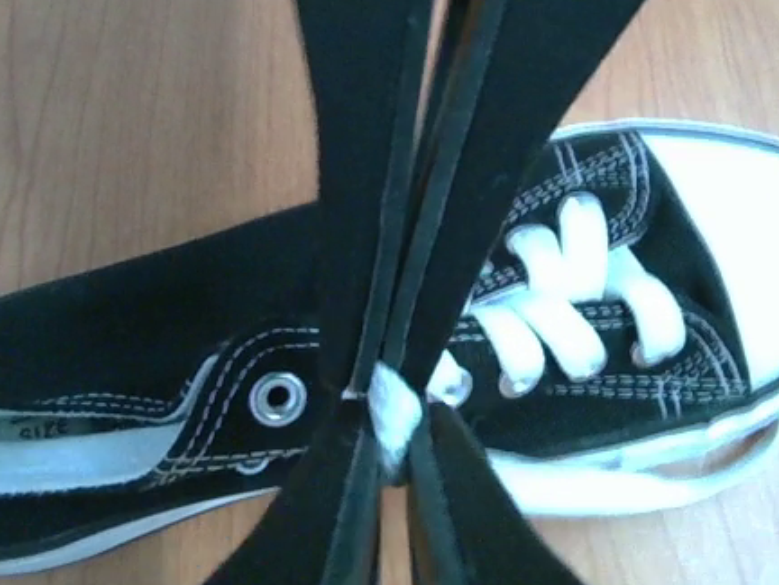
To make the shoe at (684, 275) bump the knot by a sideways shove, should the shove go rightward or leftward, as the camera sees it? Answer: leftward
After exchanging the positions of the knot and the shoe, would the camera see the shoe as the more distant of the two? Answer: no
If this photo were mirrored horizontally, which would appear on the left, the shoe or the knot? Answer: the shoe
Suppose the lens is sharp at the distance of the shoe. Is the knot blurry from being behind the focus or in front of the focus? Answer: in front of the focus
